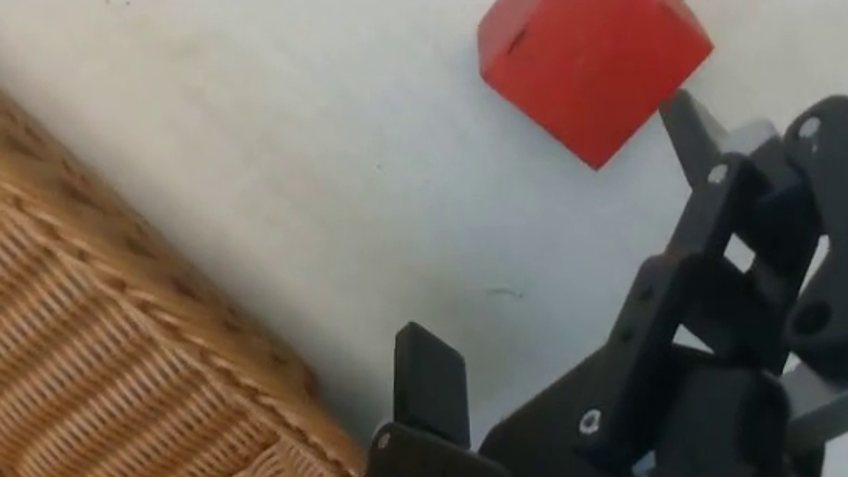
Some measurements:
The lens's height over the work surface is 33 cm.
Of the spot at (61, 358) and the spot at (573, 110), the spot at (573, 110) is higher.
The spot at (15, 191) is 7 cm above the work surface.
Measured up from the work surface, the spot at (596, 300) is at 0 cm.
